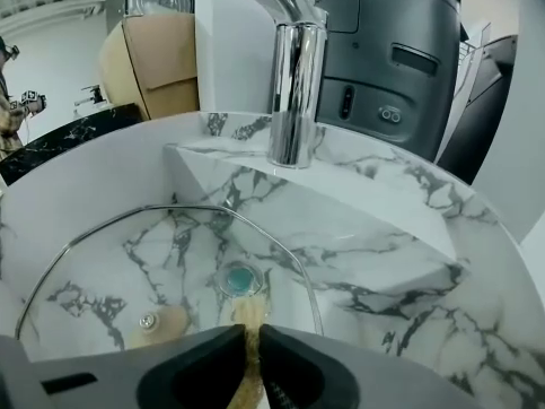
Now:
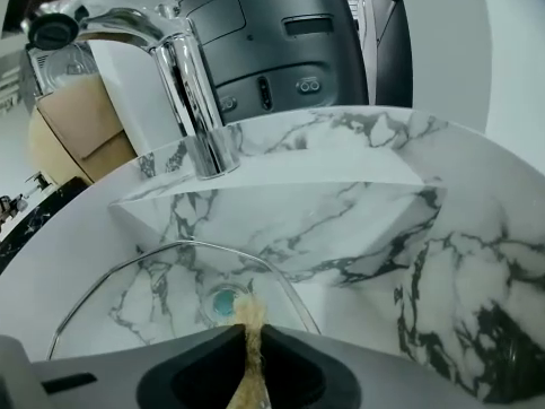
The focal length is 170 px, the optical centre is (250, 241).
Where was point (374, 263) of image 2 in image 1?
[383, 303]
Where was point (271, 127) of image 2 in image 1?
[352, 145]
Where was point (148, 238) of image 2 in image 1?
[189, 192]
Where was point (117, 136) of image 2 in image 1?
[189, 81]
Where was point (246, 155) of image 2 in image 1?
[316, 158]
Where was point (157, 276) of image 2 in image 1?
[182, 228]
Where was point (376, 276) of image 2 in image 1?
[379, 314]
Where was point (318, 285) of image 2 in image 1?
[326, 299]
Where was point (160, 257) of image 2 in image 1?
[193, 213]
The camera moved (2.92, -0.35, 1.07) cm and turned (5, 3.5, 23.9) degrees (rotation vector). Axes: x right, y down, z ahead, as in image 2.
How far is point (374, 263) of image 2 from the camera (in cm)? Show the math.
Match in image 1: (383, 303)
Lens distortion: too large to triangulate
Estimated depth ~ 13.8 cm
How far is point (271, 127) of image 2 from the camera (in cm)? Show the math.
Match in image 1: (352, 145)
Lens distortion: too large to triangulate
Estimated depth ~ 15.7 cm
